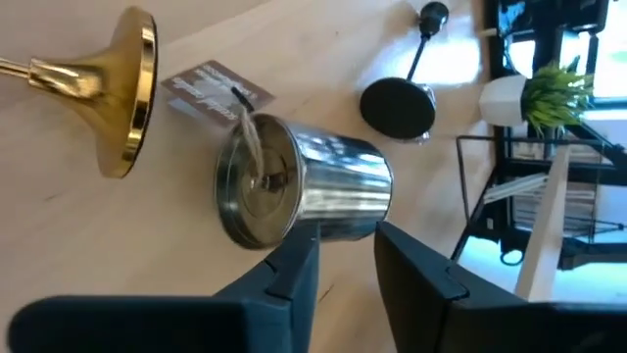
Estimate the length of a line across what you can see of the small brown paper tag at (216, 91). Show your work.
Actual size ≈ 3.8 cm
Edge pixels: (200, 119), (230, 69)
Size in the image = √((230 − 200)² + (119 − 69)²) = 58 px
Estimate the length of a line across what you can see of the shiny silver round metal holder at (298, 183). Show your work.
Actual size ≈ 10.8 cm
Edge pixels: (215, 176), (390, 197)
Size in the image = √((390 − 215)² + (197 − 176)²) = 176 px
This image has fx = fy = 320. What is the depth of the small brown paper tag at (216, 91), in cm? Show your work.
Depth = focal length × actual size ÷ size in the image = 320 × 3.8 ÷ 58 = 21.0 cm
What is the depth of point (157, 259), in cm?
18.0
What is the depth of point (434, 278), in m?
0.066
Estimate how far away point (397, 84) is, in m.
0.275
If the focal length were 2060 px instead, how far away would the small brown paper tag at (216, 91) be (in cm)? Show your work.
Depth = focal length × actual size ÷ size in the image = 2060 × 3.8 ÷ 58 = 135.0 cm
